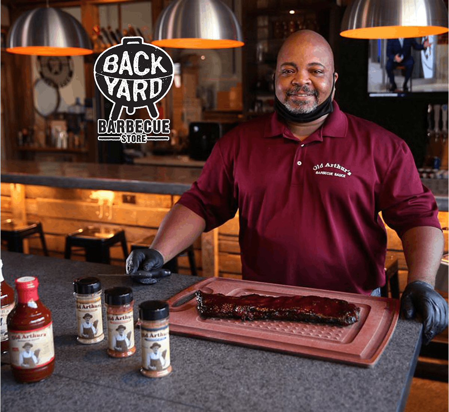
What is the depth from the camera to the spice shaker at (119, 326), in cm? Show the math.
Edge pixels: (118, 286), (122, 357)
Real size across the view ≈ 17.2 cm
Apparent size = √((122 - 118)² + (357 - 286)²) = 71 px
Focal length ≈ 550 px
Depth = focal length · real size / apparent size = 550 · 17.2 / 71 = 133.2 cm
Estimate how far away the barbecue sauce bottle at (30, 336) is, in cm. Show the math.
Edge pixels: (25, 276), (35, 382)
Real size across the view ≈ 23.3 cm
Apparent size = √((35 - 25)² + (382 - 276)²) = 106 px
Depth = focal length · real size / apparent size = 550 · 23.3 / 106 = 120.9 cm
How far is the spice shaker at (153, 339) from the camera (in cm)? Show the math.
Edge pixels: (154, 300), (156, 377)
Real size across the view ≈ 17.3 cm
Apparent size = √((156 - 154)² + (377 - 300)²) = 77 px
Depth = focal length · real size / apparent size = 550 · 17.3 / 77 = 123.6 cm
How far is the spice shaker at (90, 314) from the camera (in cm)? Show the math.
Edge pixels: (86, 276), (90, 344)
Real size across the view ≈ 17.3 cm
Apparent size = √((90 - 86)² + (344 - 276)²) = 68 px
Depth = focal length · real size / apparent size = 550 · 17.3 / 68 = 139.9 cm
